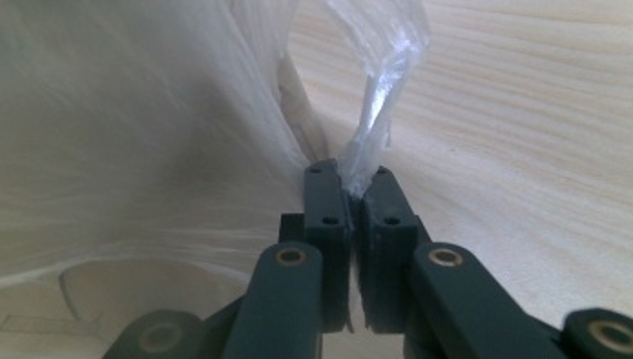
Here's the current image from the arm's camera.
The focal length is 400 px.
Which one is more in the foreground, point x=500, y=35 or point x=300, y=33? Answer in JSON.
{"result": "point x=500, y=35"}
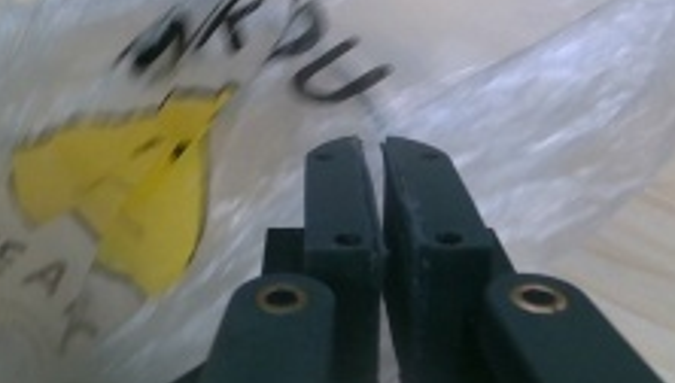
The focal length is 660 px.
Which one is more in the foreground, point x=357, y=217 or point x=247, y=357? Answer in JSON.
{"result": "point x=247, y=357"}
